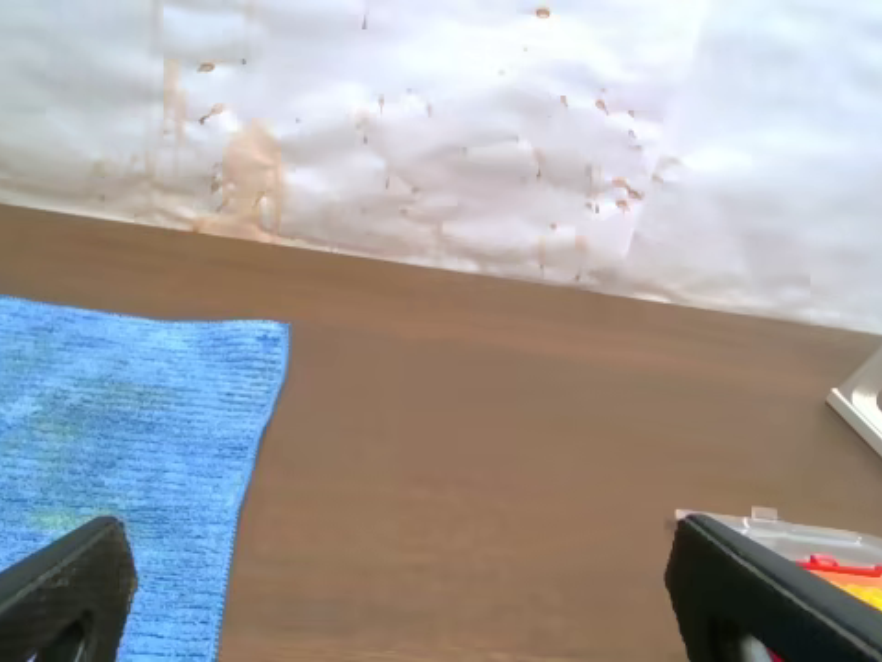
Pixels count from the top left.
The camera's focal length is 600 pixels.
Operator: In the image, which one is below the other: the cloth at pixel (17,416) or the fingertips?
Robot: The fingertips.
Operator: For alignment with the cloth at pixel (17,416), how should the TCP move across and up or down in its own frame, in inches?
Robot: Left by 8.9 inches, down by 4.8 inches.
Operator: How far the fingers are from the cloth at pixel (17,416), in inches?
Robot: Approx. 12.9 inches.
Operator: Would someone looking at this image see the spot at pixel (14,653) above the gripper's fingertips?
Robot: No.
